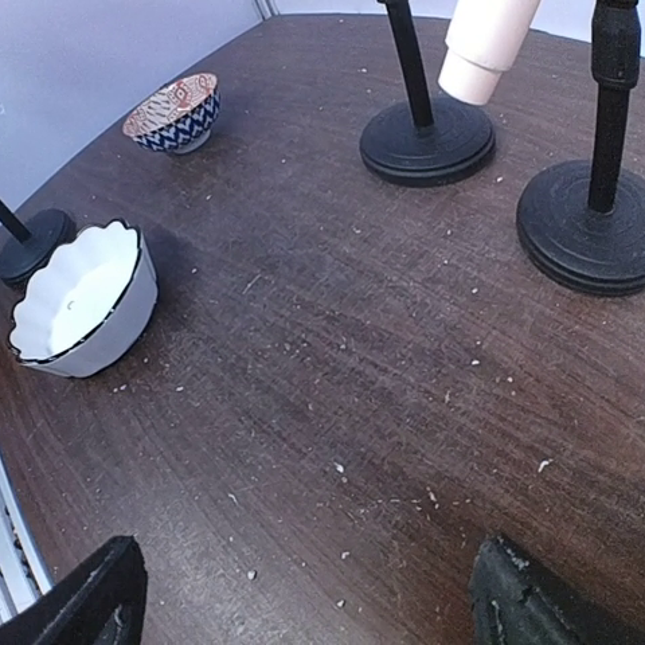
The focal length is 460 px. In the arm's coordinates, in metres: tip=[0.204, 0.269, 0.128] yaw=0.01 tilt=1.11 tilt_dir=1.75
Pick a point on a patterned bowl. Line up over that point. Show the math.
Patterned bowl: at (183, 117)
Spot straight below the gripper: (390, 591)
Offset right in the picture ≈ -0.137 m
Offset up in the picture ≈ 0.397 m
Picture right, in the arm's axes = (cos(yaw), sin(yaw)) = (cos(0.01), sin(0.01)) = (1.000, 0.010)
Picture up, in the arm's axes = (-sin(yaw), cos(yaw)) = (-0.010, 1.000)
Move = offset right × picture right + offset up × picture up = -0.137 × (1.000, 0.010) + 0.397 × (-0.010, 1.000) = (-0.141, 0.396) m
New position = tip + move = (0.204, 0.269) + (-0.141, 0.396) = (0.063, 0.665) m
Distance to move = √((-0.141)² + 0.396²) = 0.420 m
Already lined up (within 0.02 m)? 0.420 ≥ 0.02, so no
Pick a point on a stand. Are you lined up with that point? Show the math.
Stand: at (422, 141)
Spot straight below the gripper: (390, 591)
Offset right in the picture ≈ 0.068 m
Offset up in the picture ≈ 0.287 m
Picture right, in the arm's axes = (cos(yaw), sin(yaw)) = (cos(0.01), sin(0.01)) = (1.000, 0.010)
Picture up, in the arm's axes = (-sin(yaw), cos(yaw)) = (-0.010, 1.000)
Move = offset right × picture right + offset up × picture up = 0.068 × (1.000, 0.010) + 0.287 × (-0.010, 1.000) = (0.065, 0.288) m
New position = tip + move = (0.204, 0.269) + (0.065, 0.288) = (0.269, 0.557) m
Distance to move = √(0.065² + 0.288²) = 0.295 m
Lined up (within 0.02 m)? 0.295 ≥ 0.02, so no
